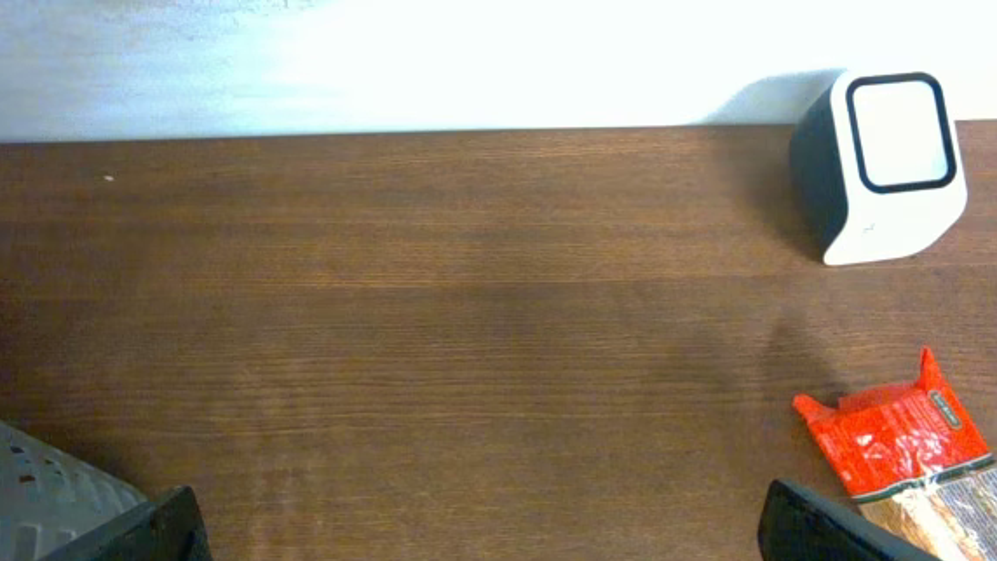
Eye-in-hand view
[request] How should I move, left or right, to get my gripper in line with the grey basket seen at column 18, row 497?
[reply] Hmm, left.
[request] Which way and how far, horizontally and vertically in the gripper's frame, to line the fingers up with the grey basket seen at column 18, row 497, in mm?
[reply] Move the gripper 182 millimeters to the left and 87 millimeters down.
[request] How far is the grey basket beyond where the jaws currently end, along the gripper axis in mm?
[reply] The grey basket: 93 millimeters.
